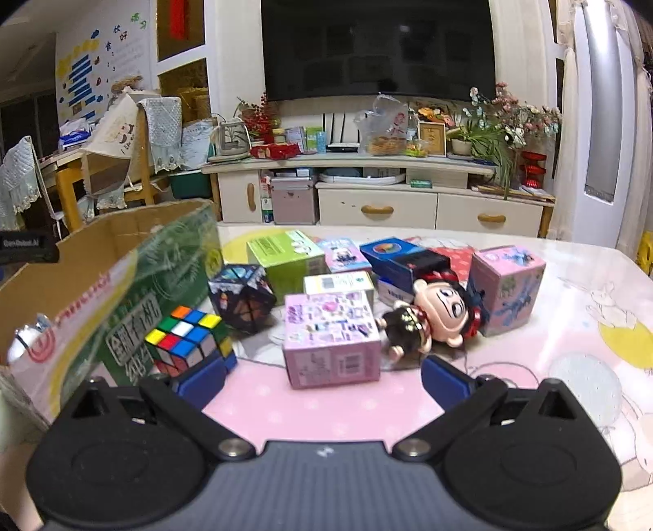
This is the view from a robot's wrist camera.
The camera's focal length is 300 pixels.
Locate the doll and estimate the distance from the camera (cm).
(433, 318), 22.3 centimetres
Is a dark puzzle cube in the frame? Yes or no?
yes
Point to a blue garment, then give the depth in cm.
blue garment not visible
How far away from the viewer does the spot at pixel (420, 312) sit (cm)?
21.9 centimetres
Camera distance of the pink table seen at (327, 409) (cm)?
20.0 centimetres
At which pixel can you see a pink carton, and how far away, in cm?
(331, 339), 20.0 centimetres
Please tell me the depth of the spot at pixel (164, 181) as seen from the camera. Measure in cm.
141.5 centimetres
